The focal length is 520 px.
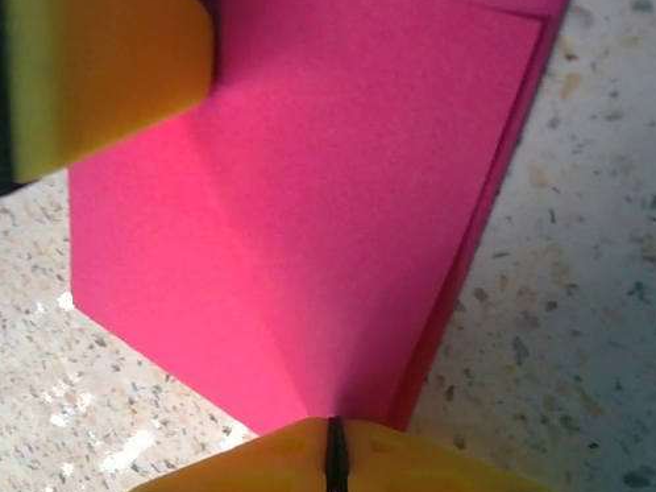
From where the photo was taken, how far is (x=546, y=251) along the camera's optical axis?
0.230 ft

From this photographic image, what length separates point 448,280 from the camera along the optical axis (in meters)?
0.08

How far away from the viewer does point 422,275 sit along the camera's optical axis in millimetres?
80

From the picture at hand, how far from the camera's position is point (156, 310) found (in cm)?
12.0

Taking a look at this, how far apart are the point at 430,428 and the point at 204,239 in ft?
0.18

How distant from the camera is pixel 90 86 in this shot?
6.4 cm

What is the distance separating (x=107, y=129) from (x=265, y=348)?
53 mm

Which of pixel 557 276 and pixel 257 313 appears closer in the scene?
pixel 557 276

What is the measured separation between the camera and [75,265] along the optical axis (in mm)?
133

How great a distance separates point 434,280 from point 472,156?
20 millimetres

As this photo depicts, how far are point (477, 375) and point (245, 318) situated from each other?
0.05m

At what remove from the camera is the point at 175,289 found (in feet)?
0.37

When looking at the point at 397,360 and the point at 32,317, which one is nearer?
the point at 397,360

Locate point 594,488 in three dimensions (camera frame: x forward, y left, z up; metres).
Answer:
(0.075, -0.040, -0.036)

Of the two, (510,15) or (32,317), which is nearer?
(510,15)

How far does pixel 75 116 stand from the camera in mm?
63

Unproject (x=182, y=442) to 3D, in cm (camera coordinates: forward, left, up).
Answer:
(13.0, 3.7, -5.0)

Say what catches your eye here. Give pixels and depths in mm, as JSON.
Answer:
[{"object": "paper", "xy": [353, 194], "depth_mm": 83}, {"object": "tabletop", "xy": [643, 260], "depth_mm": 64}]
